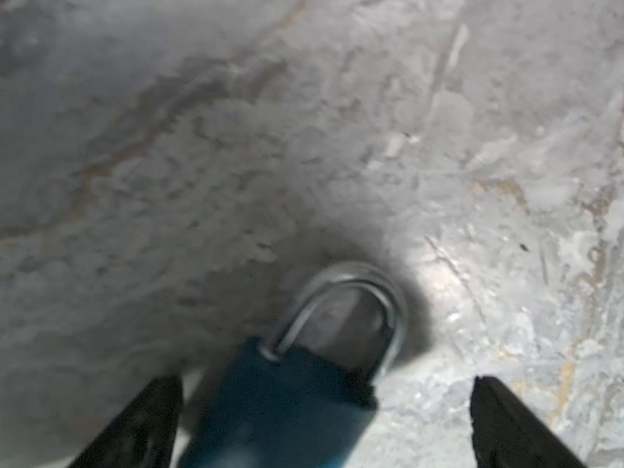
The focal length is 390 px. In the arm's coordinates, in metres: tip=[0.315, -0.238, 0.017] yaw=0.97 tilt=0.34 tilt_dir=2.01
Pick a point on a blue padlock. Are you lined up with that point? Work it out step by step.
Blue padlock: pixel (280, 435)
Where the gripper would land: (325, 408)
Offset right in the picture: about -0.011 m
Offset up in the picture: about 0.000 m
Picture right, in the arm's axes = (cos(yaw), sin(yaw)) = (cos(0.97), sin(0.97)) = (0.565, 0.825)
Picture up, in the arm's axes = (-sin(yaw), cos(yaw)) = (-0.825, 0.565)
Move = offset right * picture right + offset up * picture up = -0.011 * (0.565, 0.825) + 0.000 * (-0.825, 0.565) = (-0.006, -0.009) m
Goal = tip + move = (0.315, -0.238) + (-0.006, -0.009) = (0.309, -0.247) m
Distance to move = sqrt((-0.006)^2 + (-0.009)^2) = 0.011 m
Lined up (within 0.02 m)? 0.011 < 0.02, so yes
